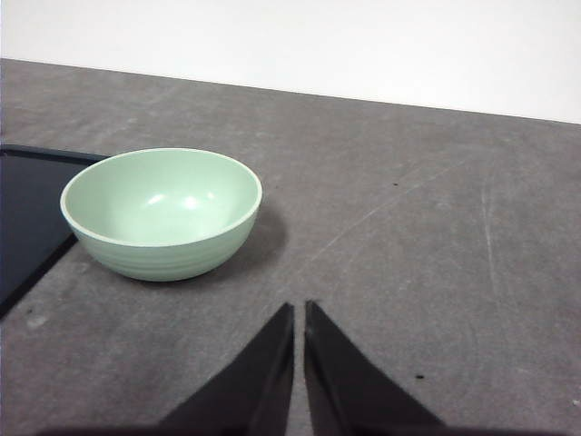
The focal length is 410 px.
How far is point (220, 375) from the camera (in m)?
0.08
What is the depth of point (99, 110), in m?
0.55
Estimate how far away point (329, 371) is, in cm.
8.4
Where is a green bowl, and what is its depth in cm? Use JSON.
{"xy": [162, 212], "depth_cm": 35.8}
